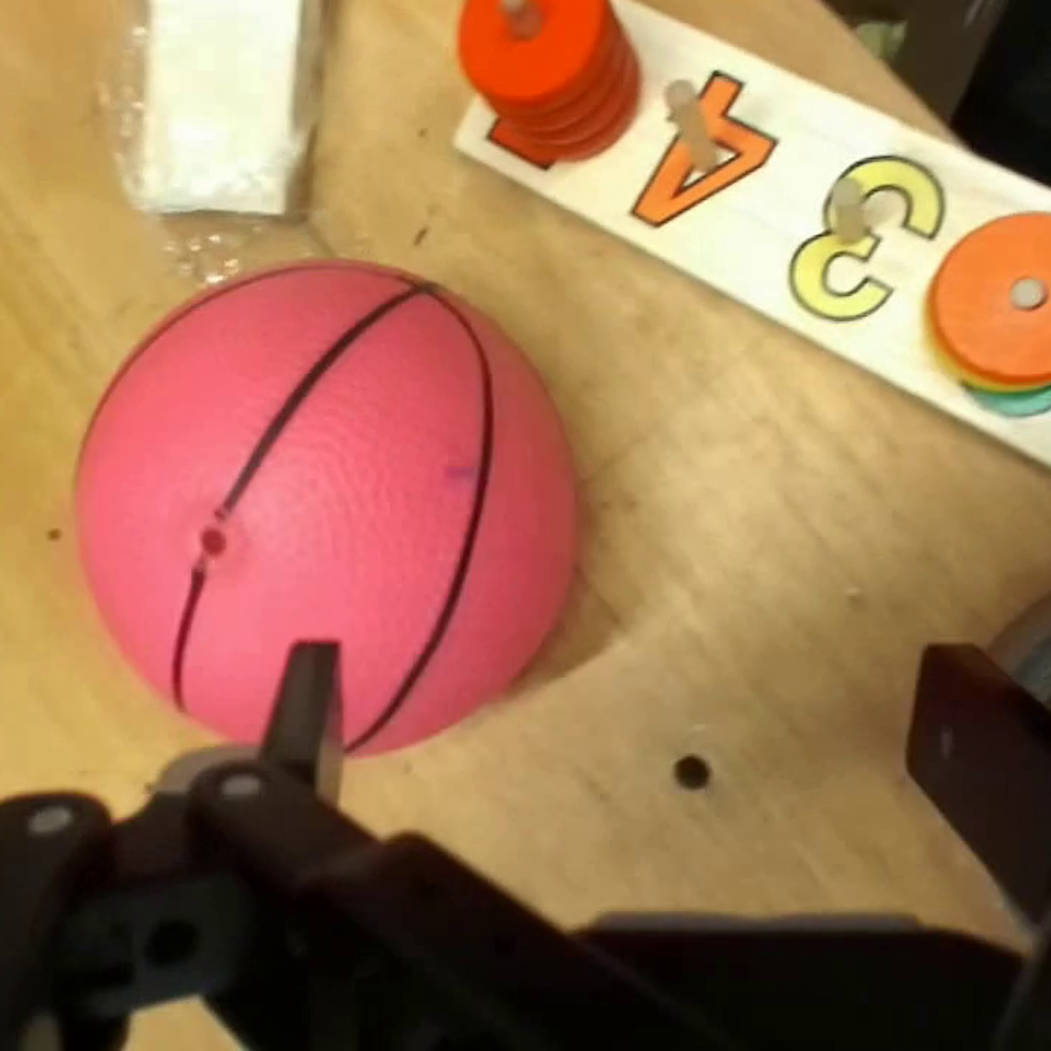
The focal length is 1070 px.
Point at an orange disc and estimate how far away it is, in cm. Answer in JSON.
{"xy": [1031, 275], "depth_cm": 22.6}
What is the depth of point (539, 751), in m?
0.305
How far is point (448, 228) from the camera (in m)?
0.313
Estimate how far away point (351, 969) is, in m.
0.091
